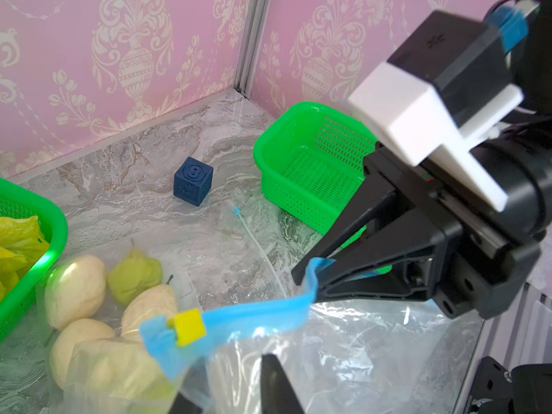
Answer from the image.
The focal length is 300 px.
To be in line with the dark blue cube, the fingertips should slide 3 inches left.
Counting only the direction the gripper points, the dark blue cube is ahead of the jaw tips by 17 inches.
